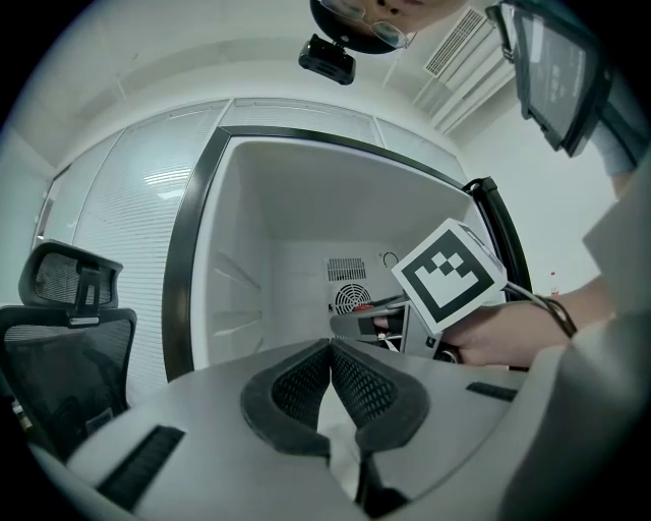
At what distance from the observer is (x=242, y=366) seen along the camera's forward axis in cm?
6.1

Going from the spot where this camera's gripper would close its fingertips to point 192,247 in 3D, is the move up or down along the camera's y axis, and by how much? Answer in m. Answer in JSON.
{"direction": "up", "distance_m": 0.062}

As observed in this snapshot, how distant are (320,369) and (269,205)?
0.190 meters

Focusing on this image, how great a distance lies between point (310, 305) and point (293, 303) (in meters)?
0.034

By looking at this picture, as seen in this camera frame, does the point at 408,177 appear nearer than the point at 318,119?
Yes

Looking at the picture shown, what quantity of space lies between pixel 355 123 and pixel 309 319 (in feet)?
4.308

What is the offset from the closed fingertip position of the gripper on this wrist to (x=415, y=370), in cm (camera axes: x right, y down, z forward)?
(3.3, -0.2, -5.3)

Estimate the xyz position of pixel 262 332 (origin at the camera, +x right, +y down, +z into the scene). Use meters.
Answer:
(-0.104, 0.114, 0.223)

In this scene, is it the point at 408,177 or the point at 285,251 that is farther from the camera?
the point at 285,251

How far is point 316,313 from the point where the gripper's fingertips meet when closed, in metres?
0.190

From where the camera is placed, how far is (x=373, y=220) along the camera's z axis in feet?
0.863

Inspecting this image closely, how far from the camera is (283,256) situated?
301mm

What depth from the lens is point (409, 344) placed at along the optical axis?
12.0cm

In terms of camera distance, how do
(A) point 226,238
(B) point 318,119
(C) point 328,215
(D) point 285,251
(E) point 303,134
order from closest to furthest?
(A) point 226,238
(E) point 303,134
(C) point 328,215
(D) point 285,251
(B) point 318,119

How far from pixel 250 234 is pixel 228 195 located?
2.53 inches

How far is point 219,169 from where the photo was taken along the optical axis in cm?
9.5

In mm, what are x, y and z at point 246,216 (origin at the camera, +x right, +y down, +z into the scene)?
(-85, -47, 147)

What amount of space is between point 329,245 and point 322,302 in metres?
0.122

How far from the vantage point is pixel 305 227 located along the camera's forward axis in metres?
0.263

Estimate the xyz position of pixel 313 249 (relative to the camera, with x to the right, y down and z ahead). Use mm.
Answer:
(-29, -24, 322)

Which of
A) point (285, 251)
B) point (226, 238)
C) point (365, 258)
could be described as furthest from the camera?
point (365, 258)

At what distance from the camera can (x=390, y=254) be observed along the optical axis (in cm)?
37.3

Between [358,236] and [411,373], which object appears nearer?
[411,373]

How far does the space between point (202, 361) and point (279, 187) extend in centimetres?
17.4

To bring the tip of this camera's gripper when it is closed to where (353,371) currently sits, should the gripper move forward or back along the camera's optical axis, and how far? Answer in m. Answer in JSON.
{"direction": "back", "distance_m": 0.036}

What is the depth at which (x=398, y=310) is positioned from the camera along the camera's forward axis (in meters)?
0.145

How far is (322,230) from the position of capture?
282mm
